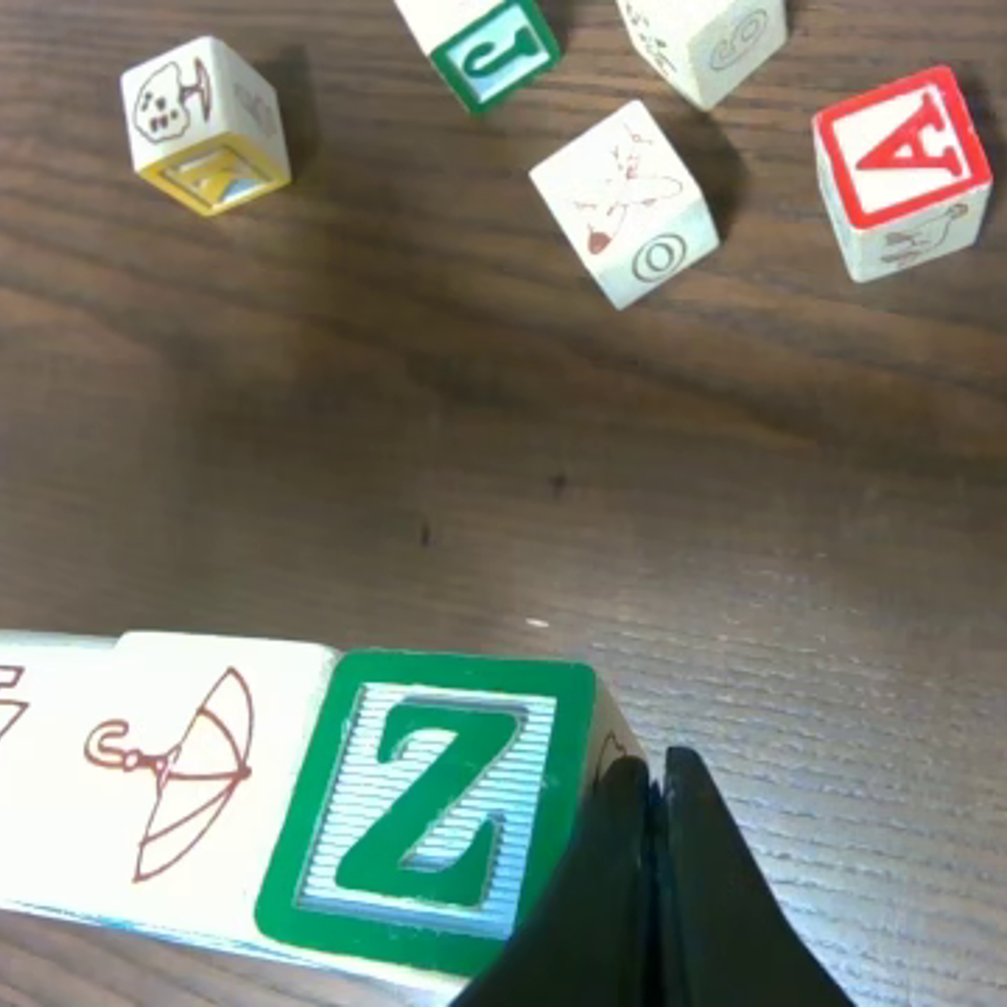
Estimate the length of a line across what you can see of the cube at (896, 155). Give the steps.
True span ≈ 3.9 cm
Edges: (873, 91), (934, 259)
Span in the image = √((934 - 873)² + (259 - 91)²) = 179 px
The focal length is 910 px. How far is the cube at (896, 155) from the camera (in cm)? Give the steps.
Distance from the camera = focal length · true span / span in the image = 910 · 3.9 / 179 = 19.8 cm
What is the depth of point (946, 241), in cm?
20.3
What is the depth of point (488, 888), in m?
0.082
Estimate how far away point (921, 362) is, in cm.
20.8
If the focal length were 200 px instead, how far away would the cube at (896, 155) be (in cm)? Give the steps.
Distance from the camera = focal length · true span / span in the image = 200 · 3.9 / 179 = 4.4 cm
